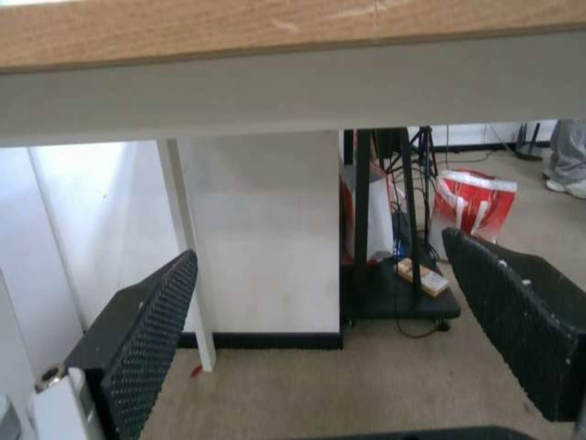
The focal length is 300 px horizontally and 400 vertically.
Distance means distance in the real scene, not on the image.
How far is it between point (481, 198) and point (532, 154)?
189.9 centimetres

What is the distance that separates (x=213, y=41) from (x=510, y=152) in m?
3.316

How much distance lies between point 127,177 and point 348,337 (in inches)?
32.09

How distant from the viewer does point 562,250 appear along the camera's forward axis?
1417 mm

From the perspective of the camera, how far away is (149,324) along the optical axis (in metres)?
0.080

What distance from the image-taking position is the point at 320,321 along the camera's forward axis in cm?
98.9

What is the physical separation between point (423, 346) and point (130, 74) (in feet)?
3.474

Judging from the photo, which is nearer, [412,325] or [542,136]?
[412,325]

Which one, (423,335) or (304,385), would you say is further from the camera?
(423,335)

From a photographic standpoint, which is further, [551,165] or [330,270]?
[551,165]

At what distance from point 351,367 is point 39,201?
3.292 ft

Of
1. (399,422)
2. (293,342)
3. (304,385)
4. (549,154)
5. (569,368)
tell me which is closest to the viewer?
(569,368)

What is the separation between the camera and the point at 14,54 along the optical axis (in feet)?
0.490

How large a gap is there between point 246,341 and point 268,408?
0.695 ft

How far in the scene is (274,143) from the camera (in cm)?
81.0

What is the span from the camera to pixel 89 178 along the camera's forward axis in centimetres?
87.9

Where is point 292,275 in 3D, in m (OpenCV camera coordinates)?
(-0.003, 0.117, 0.940)

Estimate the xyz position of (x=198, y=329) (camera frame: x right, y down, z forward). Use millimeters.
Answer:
(-302, 246, 946)

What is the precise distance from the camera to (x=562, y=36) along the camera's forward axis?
0.454ft

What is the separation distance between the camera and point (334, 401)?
2.827 feet

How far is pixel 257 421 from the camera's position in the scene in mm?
825

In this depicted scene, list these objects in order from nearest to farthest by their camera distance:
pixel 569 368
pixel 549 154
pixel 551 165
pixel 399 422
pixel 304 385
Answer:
pixel 569 368 → pixel 399 422 → pixel 304 385 → pixel 551 165 → pixel 549 154

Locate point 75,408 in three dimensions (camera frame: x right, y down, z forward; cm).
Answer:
(-4.4, 2.7, 5.9)
